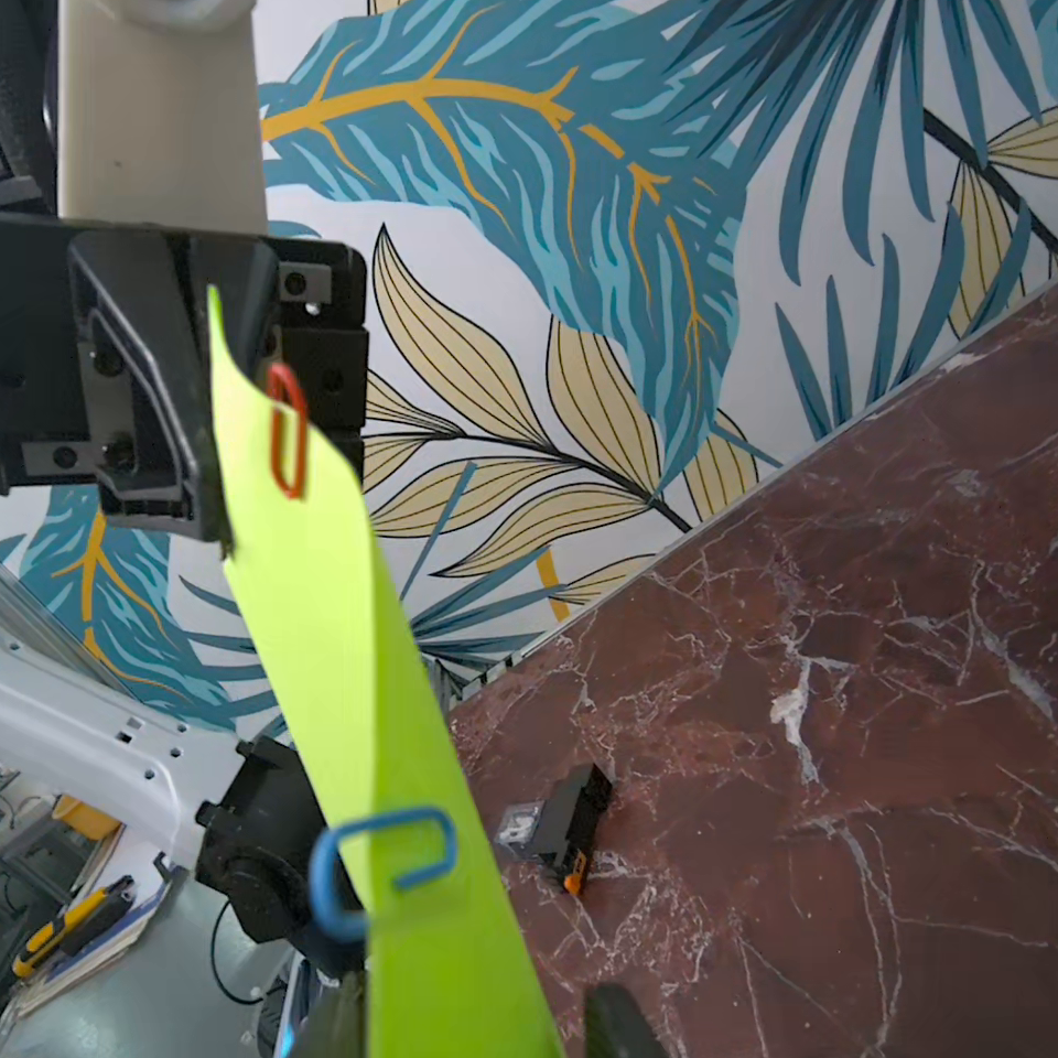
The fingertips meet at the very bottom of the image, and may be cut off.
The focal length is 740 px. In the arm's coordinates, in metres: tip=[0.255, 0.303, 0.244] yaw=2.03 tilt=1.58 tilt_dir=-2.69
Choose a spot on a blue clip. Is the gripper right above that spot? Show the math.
Blue clip: at (386, 864)
Going straight down, the gripper lands: below the image
Gap right in the image: about 0.010 m
Gap up in the image: about -0.005 m, after correcting for the viewing angle (in raw pixels, the point is above the landing spot)
Image right, in the arm's axes = (cos(yaw), sin(yaw)) = (cos(2.03), sin(2.03)) = (-0.443, 0.896)
Image up, in the arm's axes = (-sin(yaw), cos(yaw)) = (-0.896, -0.443)
Move = gap right * image right + gap up * image up = 0.010 * (-0.443, 0.896) + (-0.005) * (-0.896, -0.443) = (0.000, 0.011) m
New position = tip + move = (0.255, 0.303) + (0.000, 0.011) = (0.255, 0.314) m
Length of the move = sqrt(0.000^2 + 0.011^2) = 0.011 m
Lined up (within 0.02 m)? 0.011 < 0.02, so yes
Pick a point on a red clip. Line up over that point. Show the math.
Red clip: at (287, 429)
Going straight down, the gripper lands: below the image
Gap right in the image: about 0.013 m
Gap up in the image: about 0.040 m
Image right, in the arm's axes = (cos(yaw), sin(yaw)) = (cos(2.03), sin(2.03)) = (-0.443, 0.896)
Image up, in the arm's axes = (-sin(yaw), cos(yaw)) = (-0.896, -0.443)
Move = gap right * image right + gap up * image up = 0.013 * (-0.443, 0.896) + 0.040 * (-0.896, -0.443) = (-0.042, -0.006) m
New position = tip + move = (0.255, 0.303) + (-0.042, -0.006) = (0.213, 0.297) m
Length of the move = sqrt((-0.042)^2 + (-0.006)^2) = 0.042 m
Lined up before moving (within 0.02 m)? 0.042 >= 0.02, so no
